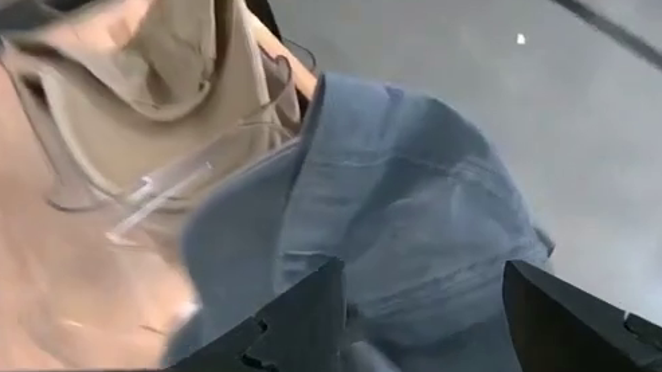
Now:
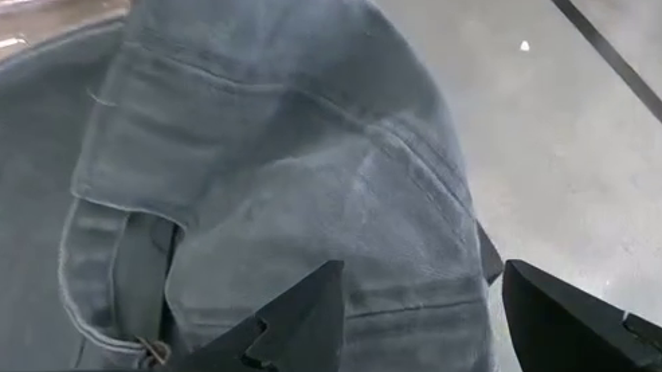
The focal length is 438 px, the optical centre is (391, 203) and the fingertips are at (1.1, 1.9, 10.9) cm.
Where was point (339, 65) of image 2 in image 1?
[419, 136]
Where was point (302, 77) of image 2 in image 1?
[398, 148]
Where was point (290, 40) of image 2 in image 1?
[391, 131]
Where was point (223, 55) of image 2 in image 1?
[358, 151]
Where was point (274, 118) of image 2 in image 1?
[385, 176]
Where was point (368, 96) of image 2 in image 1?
[442, 150]
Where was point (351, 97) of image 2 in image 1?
[429, 152]
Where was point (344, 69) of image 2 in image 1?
[422, 138]
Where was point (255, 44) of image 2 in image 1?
[373, 140]
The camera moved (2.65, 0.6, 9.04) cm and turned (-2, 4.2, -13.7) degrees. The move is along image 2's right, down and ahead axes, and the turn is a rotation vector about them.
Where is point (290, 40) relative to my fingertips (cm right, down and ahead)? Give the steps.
In image 1: (391, 131)
Lens distortion: small
Corrected for the turn = (391, 131) rotated by (2, -4.2, 13.7) degrees = (378, 113)
Shift in x = 378 - 290 = 88 px
Pixels from centre = 378 - 391 = -13 px
Depth = (focal length · move right - pixels from centre · move ahead) / shift = (438 · 2.65 - (-13) · 9.04) / 88 = (1160.7 - (-117.52)) / 88 = 1278.22 / 88 = 14.5 cm
Right of the camera = (x - centre x) · depth / focal length = (290 - 391) · 14.5 / 438 = -3.3 cm
Down from the camera = (y - centre y) · depth / focal length = (40 - 203) · 14.5 / 438 = -5.4 cm
From the fingertips = (right, down, depth) - fingertips = (-3.3, -5.4, 14.5) - (1.1, 1.9, 10.9) = (-4.4, -7.3, 3.6) cm
Between the fingers? no
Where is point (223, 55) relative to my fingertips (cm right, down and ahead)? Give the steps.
In image 1: (358, 151)
Lens distortion: small
Corrected for the turn = (358, 151) rotated by (2, -4.2, 13.7) degrees = (341, 125)
Shift in x = 341 - 223 = 118 px
Pixels from centre = 341 - 391 = -50 px
Depth = (focal length · move right - pixels from centre · move ahead) / shift = (438 · 2.65 - (-50) · 9.04) / 118 = (1160.7 - (-452)) / 118 = 1612.7 / 118 = 13.7 cm
Right of the camera = (x - centre x) · depth / focal length = (223 - 391) · 13.7 / 438 = -5.3 cm
Down from the camera = (y - centre y) · depth / focal length = (55 - 203) · 13.7 / 438 = -4.6 cm
From the fingertips = (right, down, depth) - fingertips = (-5.3, -4.6, 13.7) - (1.1, 1.9, 10.9) = (-6.4, -6.5, 2.8) cm
Between the fingers? no
